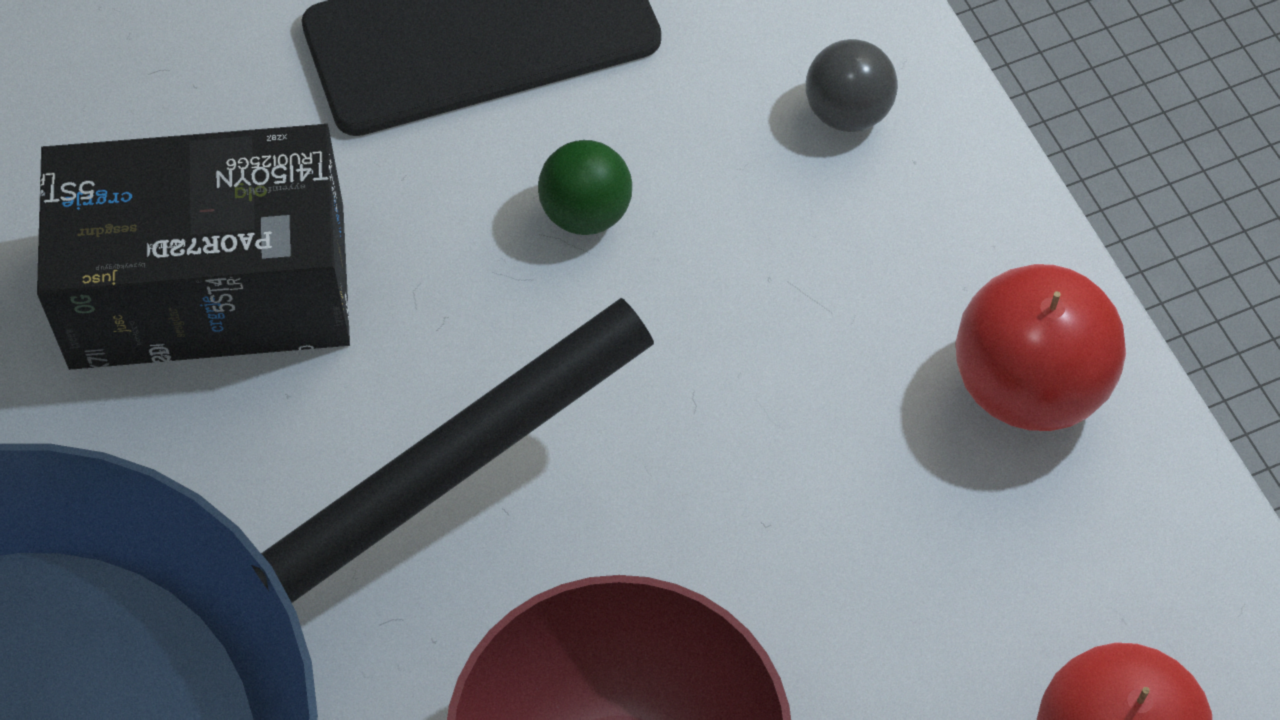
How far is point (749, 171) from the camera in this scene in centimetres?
100.0

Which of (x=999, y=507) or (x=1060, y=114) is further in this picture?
(x=1060, y=114)

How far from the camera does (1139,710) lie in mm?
817

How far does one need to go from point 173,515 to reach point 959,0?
1.337 m

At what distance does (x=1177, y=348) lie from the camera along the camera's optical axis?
1.896m

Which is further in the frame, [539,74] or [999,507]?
[539,74]

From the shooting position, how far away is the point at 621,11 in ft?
3.386

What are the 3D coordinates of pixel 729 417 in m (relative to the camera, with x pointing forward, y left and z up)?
(0.940, -0.036, -0.023)

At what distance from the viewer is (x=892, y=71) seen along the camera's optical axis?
98.8 cm

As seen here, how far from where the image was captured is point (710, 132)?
101.0 cm

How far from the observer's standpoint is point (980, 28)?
205.7 centimetres

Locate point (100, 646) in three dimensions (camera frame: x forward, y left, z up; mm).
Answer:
(884, 206, -110)

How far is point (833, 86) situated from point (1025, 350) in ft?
0.520

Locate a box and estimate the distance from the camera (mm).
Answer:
(193, 246), 906 mm

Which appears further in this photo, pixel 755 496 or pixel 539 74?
pixel 539 74

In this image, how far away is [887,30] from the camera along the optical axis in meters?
1.038

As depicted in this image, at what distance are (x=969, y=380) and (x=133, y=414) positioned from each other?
13.27 inches

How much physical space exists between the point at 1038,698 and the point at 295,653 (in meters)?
0.281
